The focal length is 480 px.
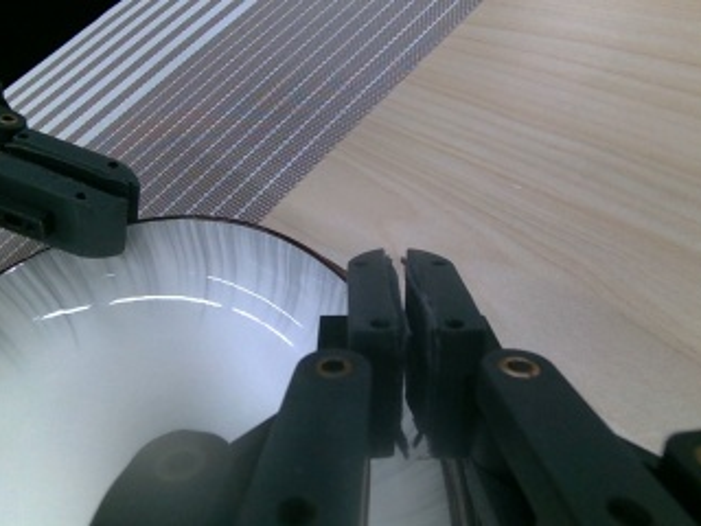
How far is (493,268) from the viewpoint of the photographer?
16.2cm

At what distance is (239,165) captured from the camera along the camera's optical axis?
9.09 inches

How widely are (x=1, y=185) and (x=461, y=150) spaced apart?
159mm

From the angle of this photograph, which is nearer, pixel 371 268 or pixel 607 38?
pixel 371 268

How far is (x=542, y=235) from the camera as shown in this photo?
0.16 m

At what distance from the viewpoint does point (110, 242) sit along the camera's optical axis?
153 millimetres

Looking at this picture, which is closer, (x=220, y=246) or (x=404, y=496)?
(x=404, y=496)

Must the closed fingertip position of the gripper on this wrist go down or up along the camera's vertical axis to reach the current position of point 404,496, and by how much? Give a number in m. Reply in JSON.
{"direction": "down", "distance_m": 0.040}

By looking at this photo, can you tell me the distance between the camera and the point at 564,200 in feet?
0.55

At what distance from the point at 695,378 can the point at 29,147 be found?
0.20 metres

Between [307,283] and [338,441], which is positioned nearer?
[338,441]

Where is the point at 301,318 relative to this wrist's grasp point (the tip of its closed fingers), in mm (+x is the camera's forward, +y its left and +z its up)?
(49, 26, -13)

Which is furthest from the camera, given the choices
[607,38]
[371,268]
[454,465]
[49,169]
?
[607,38]

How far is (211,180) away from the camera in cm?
23.1

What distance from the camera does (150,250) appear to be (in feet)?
0.56

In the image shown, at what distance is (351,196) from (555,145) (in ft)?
0.27

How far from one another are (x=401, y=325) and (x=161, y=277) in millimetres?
120

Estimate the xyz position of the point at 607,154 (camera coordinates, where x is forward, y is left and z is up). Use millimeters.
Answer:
(172, -94, 40)

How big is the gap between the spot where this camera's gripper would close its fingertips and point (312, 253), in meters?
0.05

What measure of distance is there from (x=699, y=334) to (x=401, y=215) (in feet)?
0.34

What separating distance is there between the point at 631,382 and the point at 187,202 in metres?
0.19

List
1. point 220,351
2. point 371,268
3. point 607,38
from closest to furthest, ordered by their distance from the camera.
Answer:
point 371,268 → point 220,351 → point 607,38

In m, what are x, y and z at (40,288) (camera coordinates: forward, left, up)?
(0.174, 0.113, -0.009)

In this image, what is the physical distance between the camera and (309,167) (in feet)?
0.71

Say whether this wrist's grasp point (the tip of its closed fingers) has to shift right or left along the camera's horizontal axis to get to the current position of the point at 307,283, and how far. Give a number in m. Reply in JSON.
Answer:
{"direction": "left", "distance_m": 0.024}

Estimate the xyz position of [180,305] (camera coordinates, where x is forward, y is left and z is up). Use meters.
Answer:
(0.177, 0.063, -0.016)

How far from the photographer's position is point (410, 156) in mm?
201
